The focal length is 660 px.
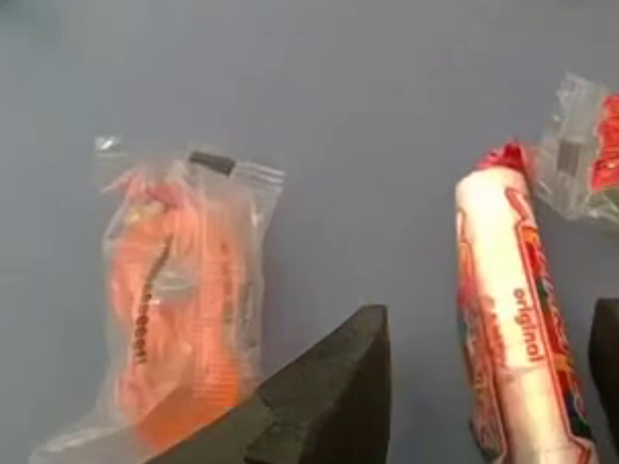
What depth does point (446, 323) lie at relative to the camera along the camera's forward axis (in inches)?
4.42

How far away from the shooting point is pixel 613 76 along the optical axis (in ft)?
0.411

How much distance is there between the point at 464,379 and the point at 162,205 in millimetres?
62

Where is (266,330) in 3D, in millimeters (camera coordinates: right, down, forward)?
(-7, 18, 123)

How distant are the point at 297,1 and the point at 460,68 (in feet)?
0.158

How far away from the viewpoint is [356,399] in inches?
3.19

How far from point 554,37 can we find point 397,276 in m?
0.063

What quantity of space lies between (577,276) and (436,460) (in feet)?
0.128

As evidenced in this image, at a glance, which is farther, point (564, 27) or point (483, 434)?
point (564, 27)

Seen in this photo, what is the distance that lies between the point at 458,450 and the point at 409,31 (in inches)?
3.63

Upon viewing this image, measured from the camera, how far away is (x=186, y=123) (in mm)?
154

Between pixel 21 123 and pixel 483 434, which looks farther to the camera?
pixel 21 123

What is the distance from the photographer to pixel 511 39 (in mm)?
138

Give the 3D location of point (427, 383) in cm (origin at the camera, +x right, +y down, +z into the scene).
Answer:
(2.0, 2.5, 10.9)

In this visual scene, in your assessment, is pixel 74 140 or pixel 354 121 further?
pixel 74 140

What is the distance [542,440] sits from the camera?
88mm

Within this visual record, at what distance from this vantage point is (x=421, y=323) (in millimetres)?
114

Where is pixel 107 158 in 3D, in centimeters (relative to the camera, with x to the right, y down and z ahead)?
(-4.4, -1.6, 15.6)

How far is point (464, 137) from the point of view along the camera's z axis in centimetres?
13.0

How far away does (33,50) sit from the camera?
0.184 metres

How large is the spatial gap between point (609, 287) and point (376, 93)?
6.5 cm

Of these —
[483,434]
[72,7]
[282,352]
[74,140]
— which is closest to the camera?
[483,434]

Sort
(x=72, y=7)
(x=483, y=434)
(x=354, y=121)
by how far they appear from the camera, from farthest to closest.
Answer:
(x=72, y=7) → (x=354, y=121) → (x=483, y=434)
